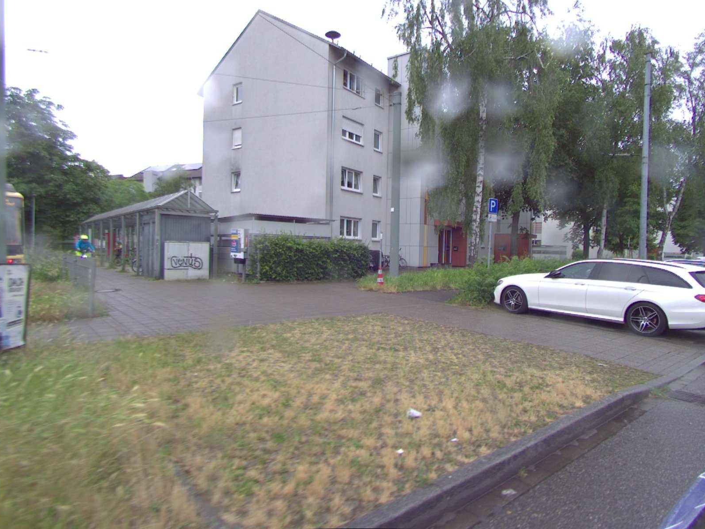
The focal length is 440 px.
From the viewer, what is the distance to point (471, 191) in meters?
18.9

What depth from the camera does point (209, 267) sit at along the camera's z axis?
675 inches

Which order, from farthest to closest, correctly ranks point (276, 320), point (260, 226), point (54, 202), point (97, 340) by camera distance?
1. point (54, 202)
2. point (260, 226)
3. point (276, 320)
4. point (97, 340)

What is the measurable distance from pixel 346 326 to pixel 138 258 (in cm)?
1544

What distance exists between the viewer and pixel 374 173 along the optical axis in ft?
86.0

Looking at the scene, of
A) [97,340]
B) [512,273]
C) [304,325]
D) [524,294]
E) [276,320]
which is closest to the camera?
[97,340]

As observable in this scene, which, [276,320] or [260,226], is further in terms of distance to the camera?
[260,226]

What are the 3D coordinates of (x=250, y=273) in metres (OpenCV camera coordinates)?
(-3.66, 0.32, 15.76)

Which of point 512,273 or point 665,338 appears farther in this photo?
point 512,273

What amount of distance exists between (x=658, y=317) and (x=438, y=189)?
33.8ft

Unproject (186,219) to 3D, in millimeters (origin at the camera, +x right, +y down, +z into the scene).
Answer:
(-6222, -1621, 16530)

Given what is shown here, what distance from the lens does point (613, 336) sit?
901 cm

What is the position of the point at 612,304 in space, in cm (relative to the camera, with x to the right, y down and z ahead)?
(552, 81, 917)

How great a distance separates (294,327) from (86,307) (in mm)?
4121

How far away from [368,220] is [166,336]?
1988 centimetres

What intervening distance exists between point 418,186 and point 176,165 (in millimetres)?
47940

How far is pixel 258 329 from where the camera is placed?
24.7ft

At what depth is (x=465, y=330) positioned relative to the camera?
8102 mm

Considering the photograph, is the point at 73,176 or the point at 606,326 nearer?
the point at 606,326

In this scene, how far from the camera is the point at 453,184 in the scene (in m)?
16.0

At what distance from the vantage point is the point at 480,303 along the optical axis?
11.6m

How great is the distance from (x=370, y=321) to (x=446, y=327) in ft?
4.82

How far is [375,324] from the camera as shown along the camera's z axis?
836 centimetres
